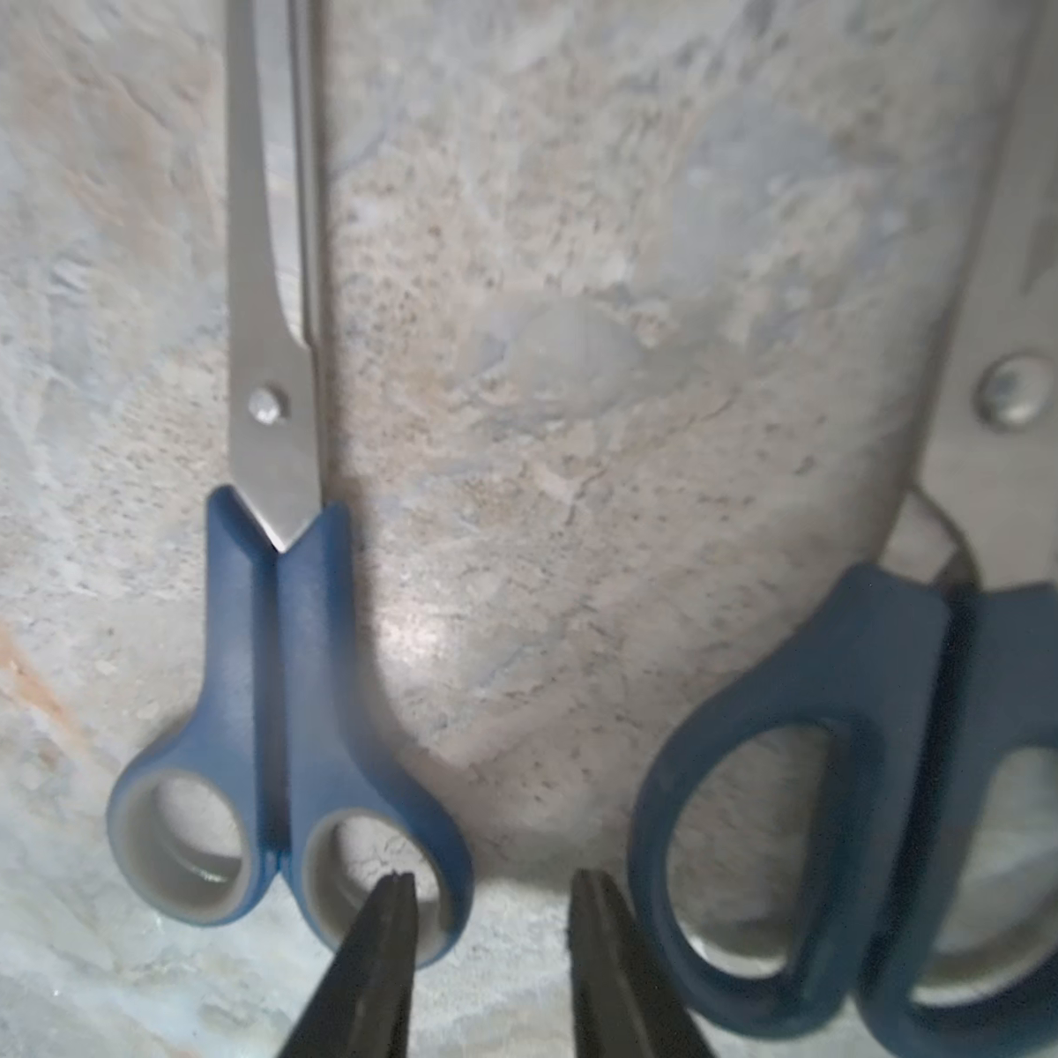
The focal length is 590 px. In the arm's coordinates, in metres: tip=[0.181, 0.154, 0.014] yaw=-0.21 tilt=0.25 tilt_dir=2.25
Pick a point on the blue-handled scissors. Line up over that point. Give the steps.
Blue-handled scissors: at (279, 743)
Spot straight below the gripper: (508, 855)
Offset right in the image ≈ -0.037 m
Offset up in the image ≈ 0.020 m
Image right, in the arm's axes = (cos(yaw), sin(yaw)) = (cos(-0.21), sin(-0.21)) = (0.978, -0.208)
Image up, in the arm's axes = (-sin(yaw), cos(yaw)) = (0.208, 0.978)
Move = offset right × image right + offset up × image up = -0.037 × (0.978, -0.208) + 0.020 × (0.208, 0.978) = (-0.032, 0.027) m
New position = tip + move = (0.181, 0.154) + (-0.032, 0.027) = (0.149, 0.181) m
Length of the move = √((-0.032)² + 0.027²) = 0.042 m
Lined up to begin with (within 0.02 m)? 0.042 ≥ 0.02, so no
